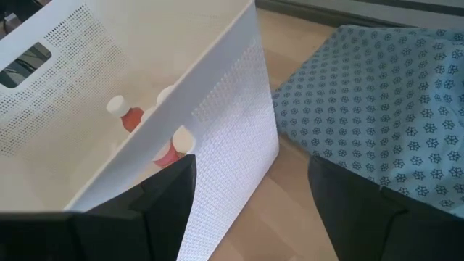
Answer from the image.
the blue-green patterned cloth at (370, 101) left or right of hand: right
the blue-green patterned cloth offset from fingertips along pointing direction (inches): 7
